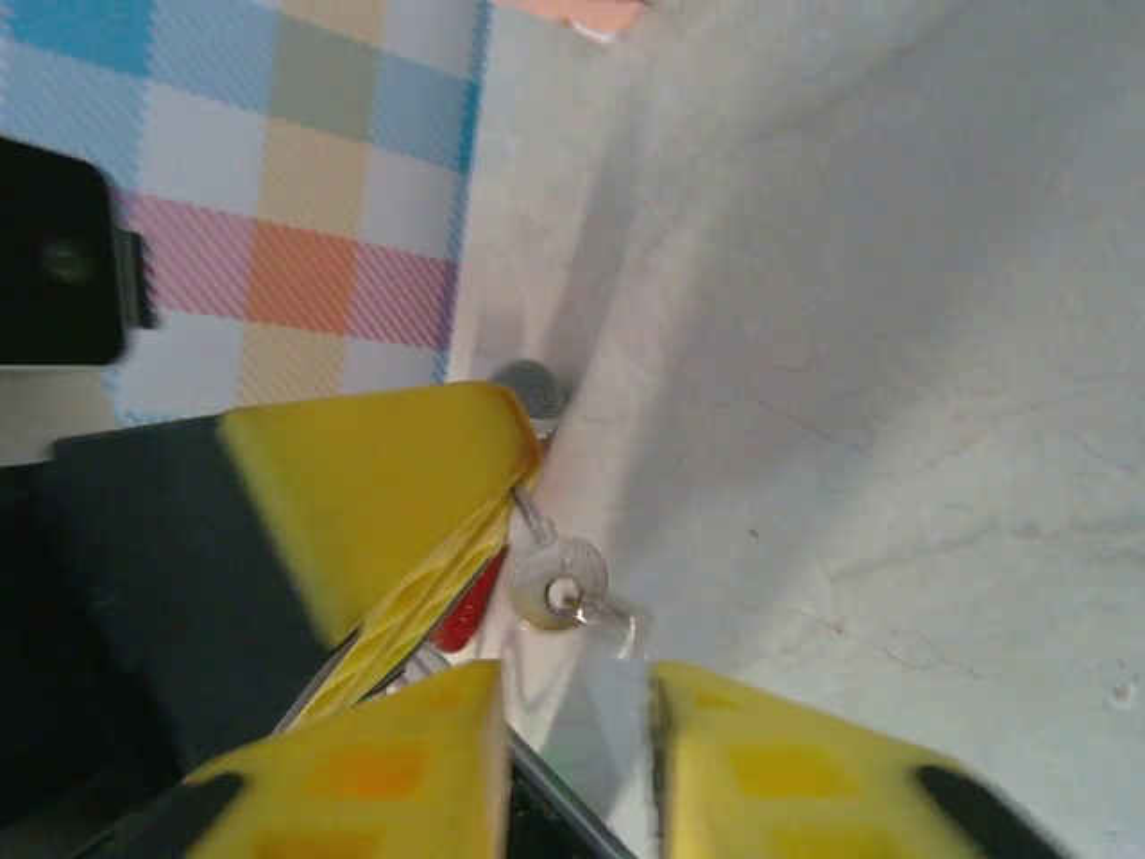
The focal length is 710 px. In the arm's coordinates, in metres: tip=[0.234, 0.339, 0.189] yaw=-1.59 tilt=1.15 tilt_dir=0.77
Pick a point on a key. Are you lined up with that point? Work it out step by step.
Key: pixel (559, 587)
Where the gripper would land if lowered vertically: (1143, 645)
Error right in the picture ≈ -0.010 m
Error up in the picture ≈ 0.015 m
Picture right, in the arm's axes = (cos(yaw), sin(yaw)) = (cos(-1.59), sin(-1.59)) = (-0.019, -1.000)
Picture up, in the arm's axes = (-sin(yaw), cos(yaw)) = (1.000, -0.019)
Move = error right · picture right + error up · picture up = -0.010 · (-0.019, -1.000) + 0.015 · (1.000, -0.019) = (0.015, 0.010) m
Target = tip + move = (0.234, 0.339) + (0.015, 0.010) = (0.249, 0.349) m
Length of the move = √(0.015² + 0.010²) = 0.018 m
Lined up (within 0.02 m)? 0.018 < 0.02, so yes
